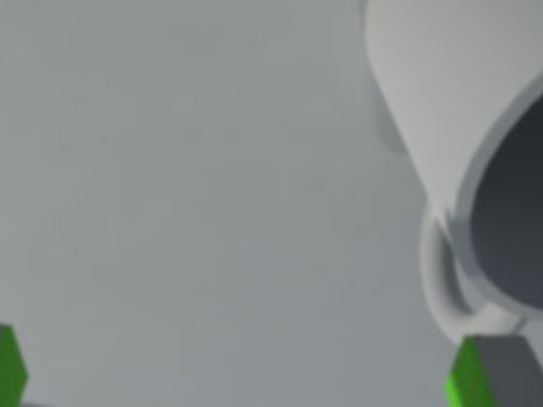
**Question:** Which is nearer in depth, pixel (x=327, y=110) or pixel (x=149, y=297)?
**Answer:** Pixel (x=327, y=110)

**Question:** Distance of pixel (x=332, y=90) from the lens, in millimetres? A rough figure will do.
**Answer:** 184 mm

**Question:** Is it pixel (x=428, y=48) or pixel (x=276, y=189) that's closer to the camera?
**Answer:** Pixel (x=428, y=48)

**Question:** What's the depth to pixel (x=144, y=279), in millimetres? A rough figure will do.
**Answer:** 225 mm

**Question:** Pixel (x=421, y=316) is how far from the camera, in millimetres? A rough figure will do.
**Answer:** 249 mm

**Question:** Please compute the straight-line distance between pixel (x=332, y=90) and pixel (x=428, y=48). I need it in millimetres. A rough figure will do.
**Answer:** 60 mm

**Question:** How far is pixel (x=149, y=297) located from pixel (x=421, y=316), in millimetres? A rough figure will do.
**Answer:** 110 mm

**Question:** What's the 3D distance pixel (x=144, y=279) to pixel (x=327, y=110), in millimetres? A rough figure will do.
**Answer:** 93 mm

